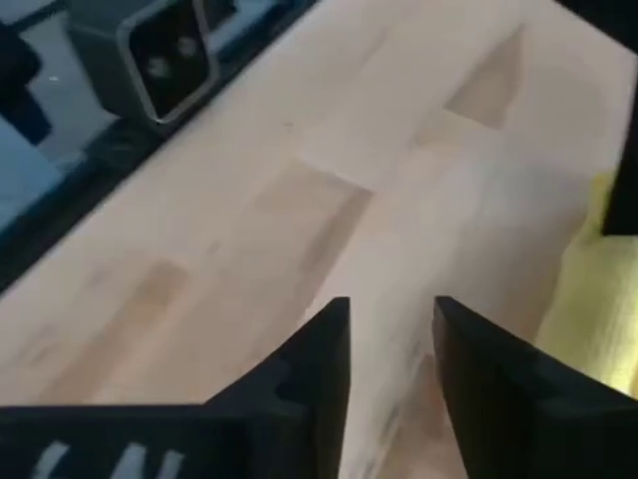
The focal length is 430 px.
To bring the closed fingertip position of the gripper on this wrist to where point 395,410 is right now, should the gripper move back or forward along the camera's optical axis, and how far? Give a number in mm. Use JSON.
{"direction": "forward", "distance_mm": 28}

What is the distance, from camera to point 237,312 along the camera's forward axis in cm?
15.3

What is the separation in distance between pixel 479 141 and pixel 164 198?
0.149 m

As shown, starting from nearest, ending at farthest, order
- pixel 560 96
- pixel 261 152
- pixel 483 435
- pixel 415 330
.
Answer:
pixel 483 435, pixel 415 330, pixel 261 152, pixel 560 96

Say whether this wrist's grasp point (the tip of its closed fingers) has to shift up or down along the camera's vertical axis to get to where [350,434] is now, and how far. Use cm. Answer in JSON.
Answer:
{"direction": "down", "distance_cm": 4.1}

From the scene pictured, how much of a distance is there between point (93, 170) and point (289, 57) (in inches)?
4.61

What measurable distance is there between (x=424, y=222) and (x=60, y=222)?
14.3 centimetres

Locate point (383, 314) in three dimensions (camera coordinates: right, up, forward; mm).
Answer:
(24, -27, 155)

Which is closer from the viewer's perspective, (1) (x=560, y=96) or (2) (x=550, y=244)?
(2) (x=550, y=244)

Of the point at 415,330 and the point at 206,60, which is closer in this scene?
the point at 415,330

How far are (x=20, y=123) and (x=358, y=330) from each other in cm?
17.5

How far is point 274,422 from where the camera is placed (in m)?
0.041

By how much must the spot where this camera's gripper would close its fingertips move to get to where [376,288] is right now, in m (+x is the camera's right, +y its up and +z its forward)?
(0.003, 0.001, 0.053)

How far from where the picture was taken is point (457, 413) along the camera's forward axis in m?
0.085

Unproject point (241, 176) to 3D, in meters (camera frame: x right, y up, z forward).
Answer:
(-0.033, 0.027, 0.188)

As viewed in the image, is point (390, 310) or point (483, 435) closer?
point (483, 435)

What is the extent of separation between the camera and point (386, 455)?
128 millimetres

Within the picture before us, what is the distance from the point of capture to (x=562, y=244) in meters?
0.176

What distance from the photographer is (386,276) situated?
0.537ft

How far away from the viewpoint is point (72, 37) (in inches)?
6.64

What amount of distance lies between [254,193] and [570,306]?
0.434 feet

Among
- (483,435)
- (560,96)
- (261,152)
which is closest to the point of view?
(483,435)

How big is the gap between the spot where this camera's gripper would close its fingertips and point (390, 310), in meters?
0.048

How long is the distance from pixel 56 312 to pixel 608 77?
1.004 ft

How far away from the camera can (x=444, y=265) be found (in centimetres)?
16.7

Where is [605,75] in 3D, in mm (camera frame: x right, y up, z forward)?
(175, 100, 248)

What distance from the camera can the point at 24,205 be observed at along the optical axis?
0.572 feet
